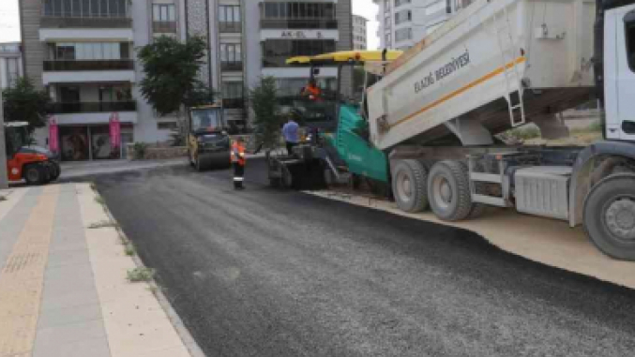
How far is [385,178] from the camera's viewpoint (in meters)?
11.4

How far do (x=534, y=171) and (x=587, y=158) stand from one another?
1.06 metres

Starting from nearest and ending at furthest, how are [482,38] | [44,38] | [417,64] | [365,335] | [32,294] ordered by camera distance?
[365,335]
[32,294]
[482,38]
[417,64]
[44,38]

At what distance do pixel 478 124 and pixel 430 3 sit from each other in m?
72.8

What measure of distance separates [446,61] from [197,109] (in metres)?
19.8

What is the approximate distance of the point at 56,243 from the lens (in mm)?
9353

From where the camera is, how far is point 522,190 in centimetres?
807

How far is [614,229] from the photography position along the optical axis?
6.75 metres

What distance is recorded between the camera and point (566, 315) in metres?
5.09

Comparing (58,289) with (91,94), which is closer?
(58,289)

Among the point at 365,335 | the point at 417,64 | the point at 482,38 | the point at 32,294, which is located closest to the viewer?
the point at 365,335

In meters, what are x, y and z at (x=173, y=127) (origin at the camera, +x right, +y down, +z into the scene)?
(-10.96, -3.91, 46.67)

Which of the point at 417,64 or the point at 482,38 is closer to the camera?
the point at 482,38

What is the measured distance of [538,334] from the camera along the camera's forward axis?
4699 mm

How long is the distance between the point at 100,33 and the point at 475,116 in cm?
4087

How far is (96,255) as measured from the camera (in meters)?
8.28

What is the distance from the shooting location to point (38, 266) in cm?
780

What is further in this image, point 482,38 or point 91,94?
point 91,94

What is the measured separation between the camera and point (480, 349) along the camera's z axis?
14.7ft

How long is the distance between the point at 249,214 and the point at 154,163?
2263 centimetres

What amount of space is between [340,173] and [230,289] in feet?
24.0

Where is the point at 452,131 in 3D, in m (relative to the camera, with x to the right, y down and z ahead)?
(2.13, -0.74, 9.38)

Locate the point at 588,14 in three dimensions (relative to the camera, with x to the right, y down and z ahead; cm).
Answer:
(343, -207, 738)
